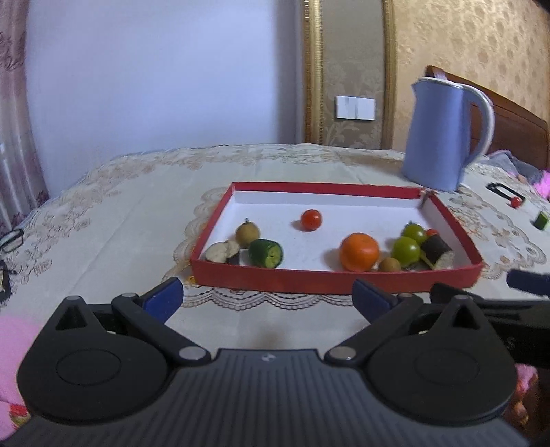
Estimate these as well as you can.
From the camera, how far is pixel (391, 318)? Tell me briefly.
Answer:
Seen from the camera, pixel (391, 318) lies at a depth of 75 millimetres.
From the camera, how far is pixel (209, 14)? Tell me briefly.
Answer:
Seen from the camera, pixel (209, 14) lies at a depth of 718 millimetres.
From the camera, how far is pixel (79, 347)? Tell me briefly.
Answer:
Seen from the camera, pixel (79, 347) lies at a depth of 51 millimetres.
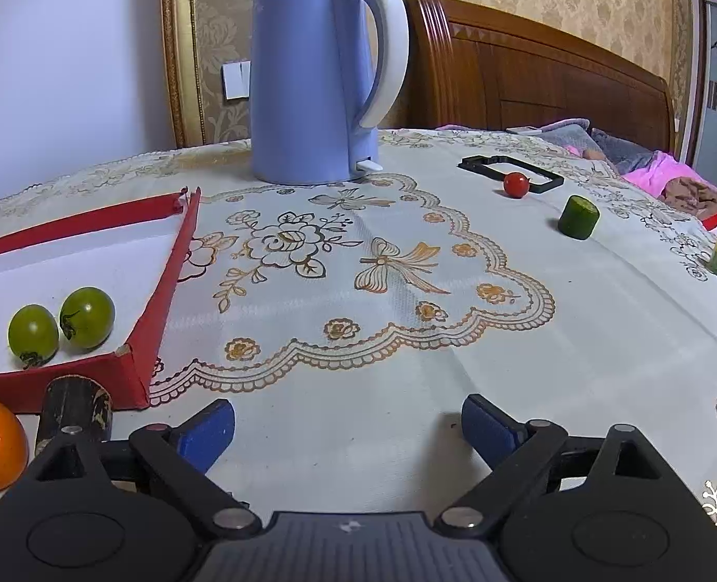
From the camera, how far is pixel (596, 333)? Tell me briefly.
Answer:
Seen from the camera, pixel (596, 333) lies at a depth of 195 millimetres.
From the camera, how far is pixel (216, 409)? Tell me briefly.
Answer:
Seen from the camera, pixel (216, 409) lies at a depth of 116 millimetres.
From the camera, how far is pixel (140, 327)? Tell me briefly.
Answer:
Seen from the camera, pixel (140, 327) lies at a depth of 154 millimetres.
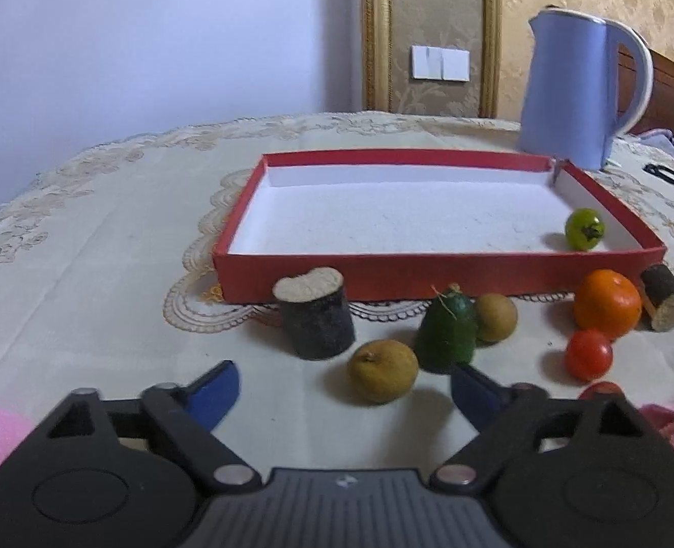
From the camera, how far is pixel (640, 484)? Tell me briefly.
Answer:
Seen from the camera, pixel (640, 484) lies at a depth of 43 millimetres.
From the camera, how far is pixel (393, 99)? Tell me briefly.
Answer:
Seen from the camera, pixel (393, 99) lies at a depth of 881 millimetres.
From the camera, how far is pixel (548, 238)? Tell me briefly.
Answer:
Seen from the camera, pixel (548, 238) lies at a depth of 270 millimetres.
